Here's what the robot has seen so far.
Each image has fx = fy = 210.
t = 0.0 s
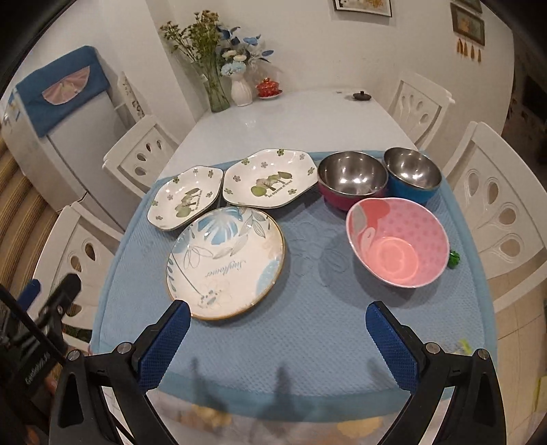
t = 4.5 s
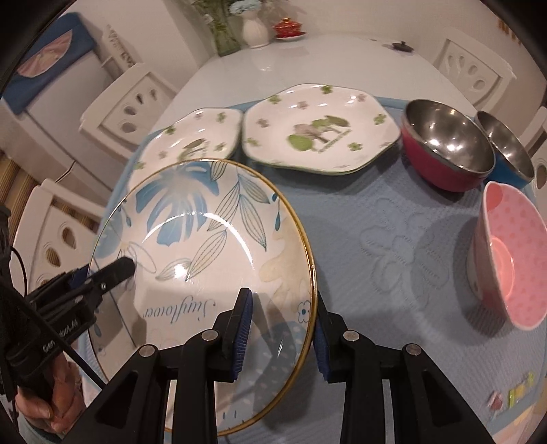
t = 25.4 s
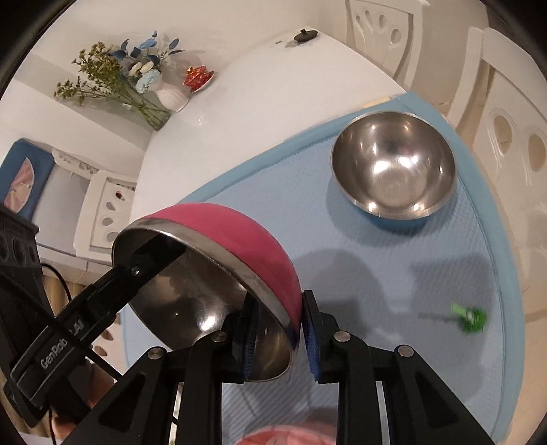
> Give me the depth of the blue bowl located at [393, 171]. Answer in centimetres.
18.2 cm
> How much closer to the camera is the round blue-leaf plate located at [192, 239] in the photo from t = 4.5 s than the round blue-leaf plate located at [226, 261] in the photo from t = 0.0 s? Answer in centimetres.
17.7 cm
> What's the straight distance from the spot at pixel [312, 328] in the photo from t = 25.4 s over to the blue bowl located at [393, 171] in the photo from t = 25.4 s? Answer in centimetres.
17.9 cm
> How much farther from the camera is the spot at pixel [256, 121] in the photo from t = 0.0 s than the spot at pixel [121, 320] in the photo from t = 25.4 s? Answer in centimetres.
23.1 cm
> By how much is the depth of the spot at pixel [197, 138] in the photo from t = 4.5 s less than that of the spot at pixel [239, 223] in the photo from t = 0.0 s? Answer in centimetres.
7.3 cm
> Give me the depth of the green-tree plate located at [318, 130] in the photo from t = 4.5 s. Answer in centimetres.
23.9 cm
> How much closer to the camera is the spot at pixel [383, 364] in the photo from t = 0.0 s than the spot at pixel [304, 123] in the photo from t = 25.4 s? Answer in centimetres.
9.7 cm
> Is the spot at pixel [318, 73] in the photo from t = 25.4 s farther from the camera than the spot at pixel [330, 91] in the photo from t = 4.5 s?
yes
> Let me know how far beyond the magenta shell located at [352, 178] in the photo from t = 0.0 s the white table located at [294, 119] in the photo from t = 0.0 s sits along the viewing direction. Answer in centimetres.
26.1 cm
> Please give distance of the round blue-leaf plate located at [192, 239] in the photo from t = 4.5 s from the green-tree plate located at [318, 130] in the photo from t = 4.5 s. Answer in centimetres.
20.4 cm
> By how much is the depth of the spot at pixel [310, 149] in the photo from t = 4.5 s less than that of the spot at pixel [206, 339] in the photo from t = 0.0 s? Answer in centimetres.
3.8 cm
